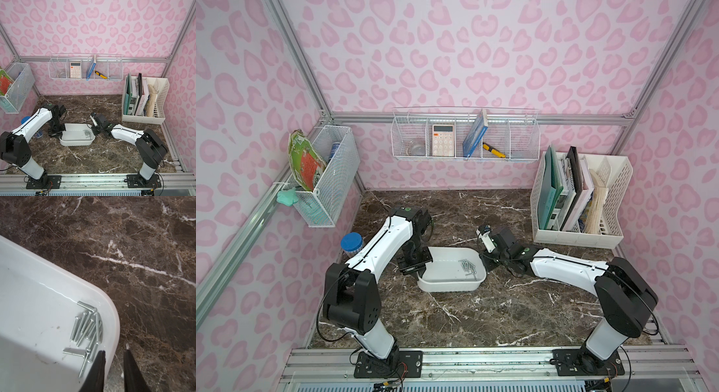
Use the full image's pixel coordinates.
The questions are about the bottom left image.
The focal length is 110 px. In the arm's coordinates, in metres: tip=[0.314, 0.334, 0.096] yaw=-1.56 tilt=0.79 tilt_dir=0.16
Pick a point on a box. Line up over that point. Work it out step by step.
Box: at (7, 297)
Spot straight below the gripper: (120, 346)
Offset right in the image ≈ -0.189 m
Offset up in the image ≈ 0.071 m
Image right, in the arm's axes = (cos(yaw), sin(yaw)) = (cos(-1.56), sin(-1.56)) = (0.011, -1.000)
Image up, in the arm's axes = (-sin(yaw), cos(yaw)) = (1.000, 0.011)
Move = offset right × image right + offset up × image up = -0.189 × (0.011, -1.000) + 0.071 × (1.000, 0.011) = (0.069, 0.190) m
New position = tip + move = (0.314, 0.334) + (0.069, 0.190) = (0.383, 0.524) m
Distance to move = √(0.069² + 0.190²) = 0.202 m
Already lined up (within 0.02 m)? 0.202 ≥ 0.02, so no
